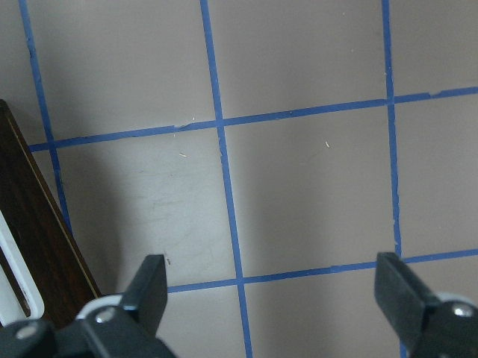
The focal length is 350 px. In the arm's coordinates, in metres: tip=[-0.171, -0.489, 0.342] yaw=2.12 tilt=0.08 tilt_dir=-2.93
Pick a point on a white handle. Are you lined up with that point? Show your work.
White handle: at (10, 309)
Going straight down, the gripper lands at: (252, 173)
Gap right in the picture ≈ -0.237 m
Gap up in the picture ≈ -0.104 m
Picture right, in the arm's axes = (cos(yaw), sin(yaw)) = (cos(2.12), sin(2.12)) = (-0.522, 0.853)
Picture up, in the arm's axes = (-sin(yaw), cos(yaw)) = (-0.853, -0.522)
Move = gap right × picture right + gap up × picture up = -0.237 × (-0.522, 0.853) + (-0.104) × (-0.853, -0.522) = (0.212, -0.148) m
Target = tip + move = (-0.171, -0.489) + (0.212, -0.148) = (0.041, -0.637) m
Length of the move = √(0.212² + (-0.148)²) = 0.259 m
Lined up (within 0.02 m)? 0.259 ≥ 0.02, so no
